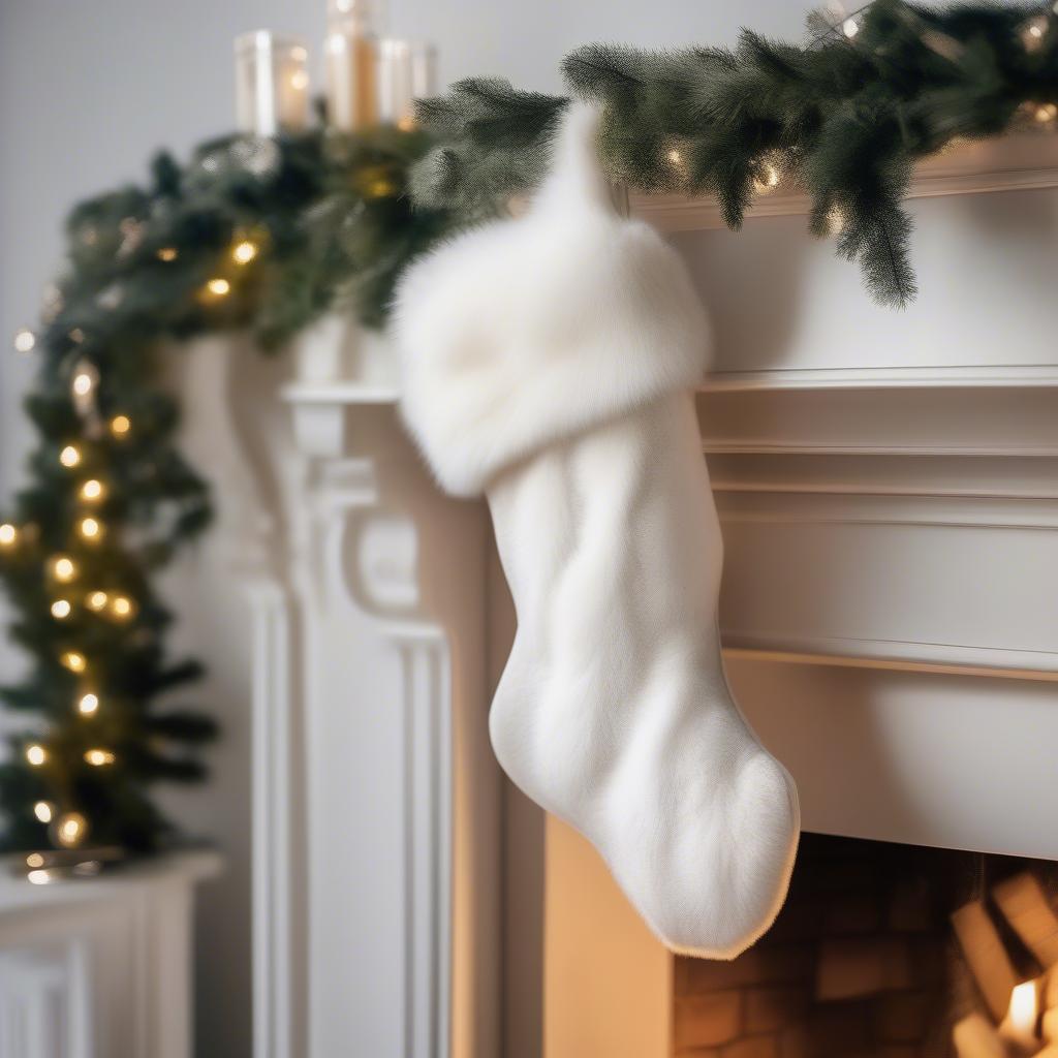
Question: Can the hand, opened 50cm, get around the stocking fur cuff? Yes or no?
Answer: Yes

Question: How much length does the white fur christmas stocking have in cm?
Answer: I'd guess 53.9cm.

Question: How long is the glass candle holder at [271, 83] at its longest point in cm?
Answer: That's around 8.0cm.

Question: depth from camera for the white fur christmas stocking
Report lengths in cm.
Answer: Around 112.0cm.

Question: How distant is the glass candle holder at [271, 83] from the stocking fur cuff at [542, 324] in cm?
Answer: Somewhere around 38.3cm.

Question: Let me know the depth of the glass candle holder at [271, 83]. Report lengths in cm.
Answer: 133.3cm, roughly.

